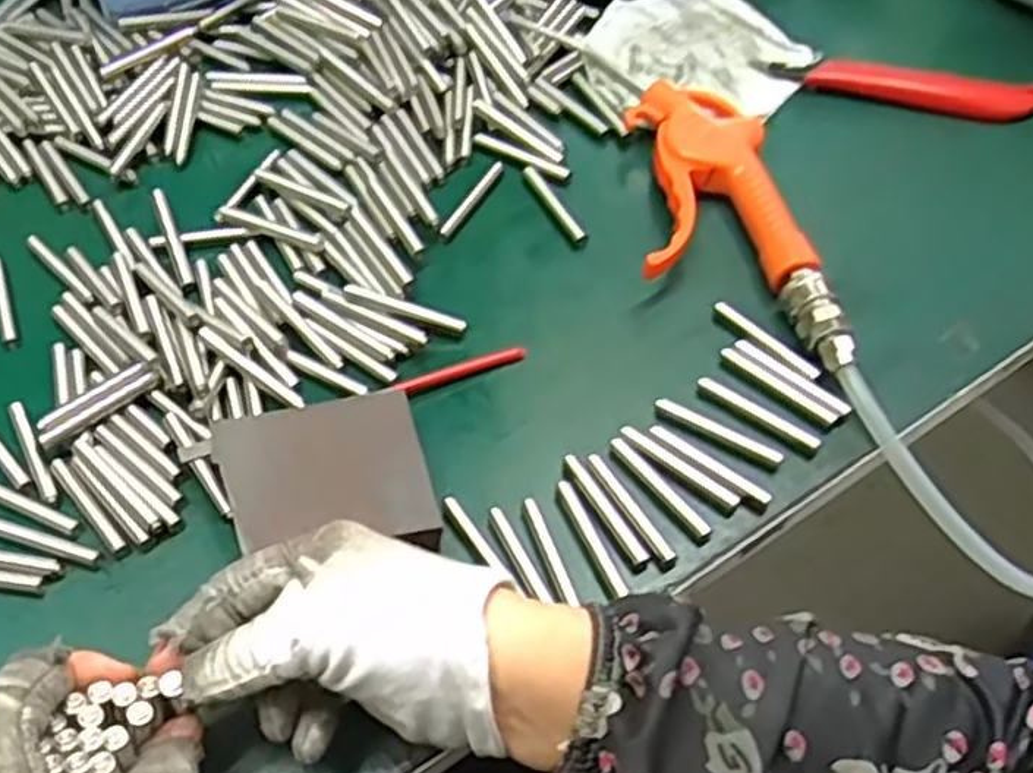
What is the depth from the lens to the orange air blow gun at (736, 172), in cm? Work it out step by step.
Edges: (707, 92), (827, 370)
True size parallel to the image plane ≈ 14.6 cm
Size in pixels = √((827 - 707)² + (370 - 92)²) = 303 px
Focal length ≈ 960 px
Depth = focal length × true size / size in pixels = 960 × 14.6 / 303 = 46.3 cm
